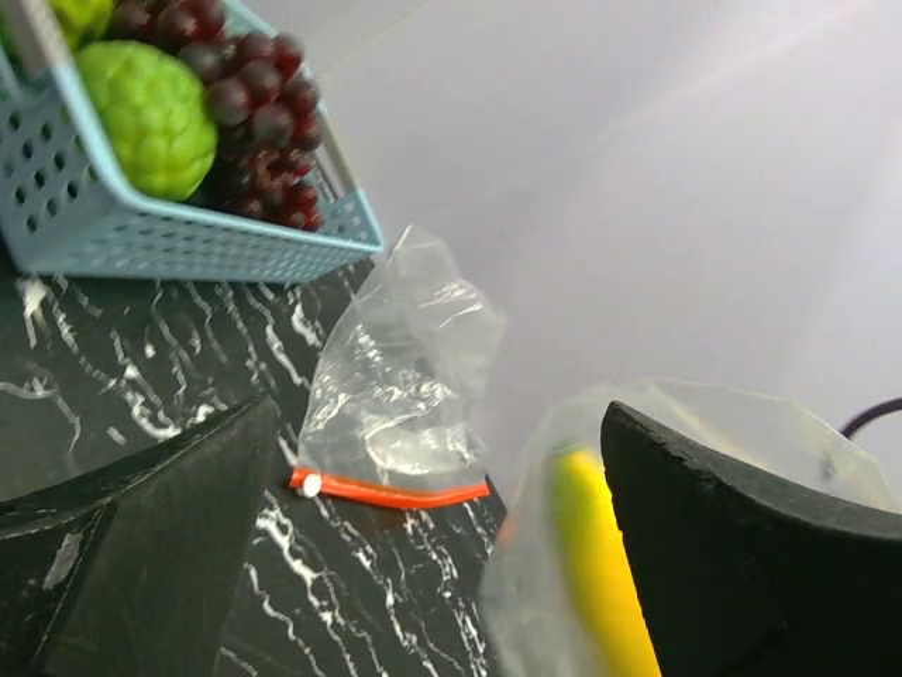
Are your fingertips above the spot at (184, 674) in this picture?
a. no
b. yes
b
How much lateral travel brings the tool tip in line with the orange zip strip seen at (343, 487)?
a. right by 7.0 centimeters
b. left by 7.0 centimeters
b
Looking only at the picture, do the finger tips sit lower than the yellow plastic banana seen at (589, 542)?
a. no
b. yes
a
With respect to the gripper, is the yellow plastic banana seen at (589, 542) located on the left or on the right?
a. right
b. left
a
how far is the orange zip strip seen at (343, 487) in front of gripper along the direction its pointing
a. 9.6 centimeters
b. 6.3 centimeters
a
